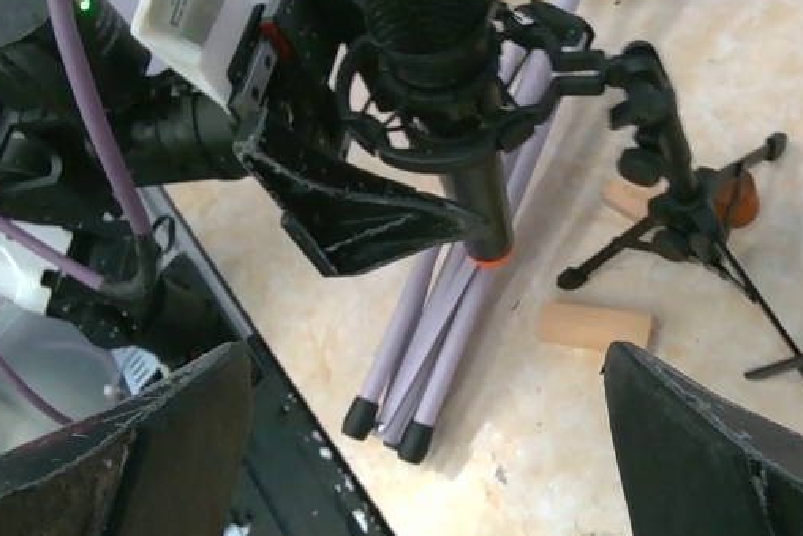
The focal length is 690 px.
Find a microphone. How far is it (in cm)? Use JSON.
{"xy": [433, 35], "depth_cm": 25.2}
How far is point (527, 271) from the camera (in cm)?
49.5
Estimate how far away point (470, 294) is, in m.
0.451
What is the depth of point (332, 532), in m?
0.469
